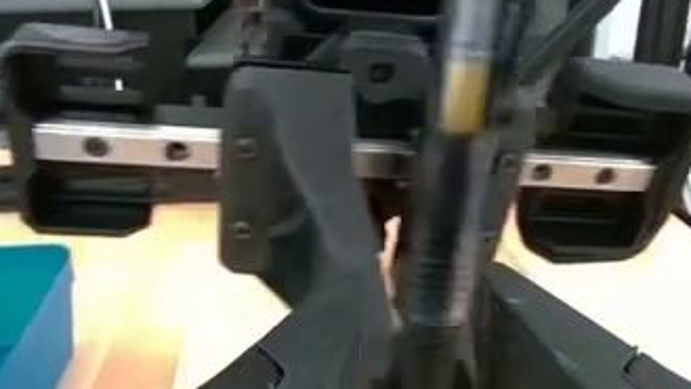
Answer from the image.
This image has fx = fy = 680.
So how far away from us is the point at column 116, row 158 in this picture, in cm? 17.9 centimetres.
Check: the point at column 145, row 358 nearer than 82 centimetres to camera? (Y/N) Y.
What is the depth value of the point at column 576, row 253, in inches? 8.3 inches.
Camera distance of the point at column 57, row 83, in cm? 17.0 centimetres.
